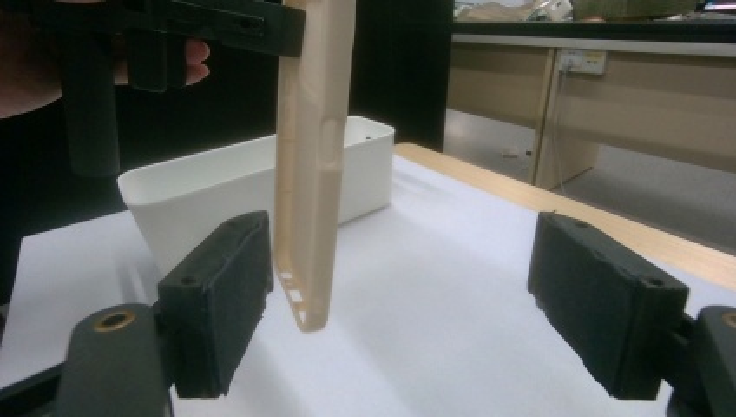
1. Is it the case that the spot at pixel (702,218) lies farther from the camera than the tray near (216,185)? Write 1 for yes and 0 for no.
1
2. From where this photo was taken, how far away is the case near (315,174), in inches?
It's about 6.5 inches away.
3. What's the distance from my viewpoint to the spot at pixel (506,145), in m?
The spot at pixel (506,145) sits about 2.412 metres away.
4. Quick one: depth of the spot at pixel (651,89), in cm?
It's roughly 133.3 centimetres from the lens.
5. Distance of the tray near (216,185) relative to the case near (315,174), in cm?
19.4 centimetres or so.
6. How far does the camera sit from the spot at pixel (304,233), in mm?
Around 189 millimetres.
